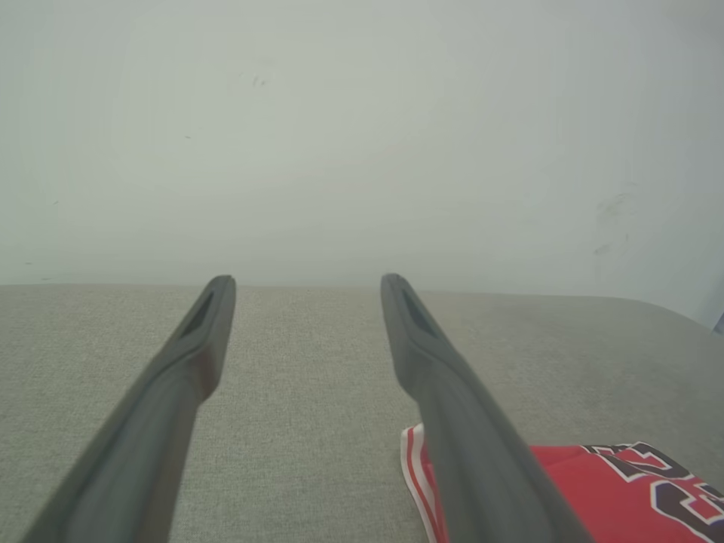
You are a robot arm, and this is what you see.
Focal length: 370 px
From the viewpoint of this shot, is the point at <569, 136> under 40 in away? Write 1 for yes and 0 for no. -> 1
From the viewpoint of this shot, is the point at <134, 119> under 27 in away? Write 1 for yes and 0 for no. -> 1
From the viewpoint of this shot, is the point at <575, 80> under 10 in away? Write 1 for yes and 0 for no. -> 0
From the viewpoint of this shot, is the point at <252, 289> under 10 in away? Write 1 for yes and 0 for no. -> 0
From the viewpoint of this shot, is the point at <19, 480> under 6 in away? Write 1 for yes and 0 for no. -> 0
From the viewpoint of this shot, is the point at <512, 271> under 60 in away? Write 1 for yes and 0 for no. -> 1
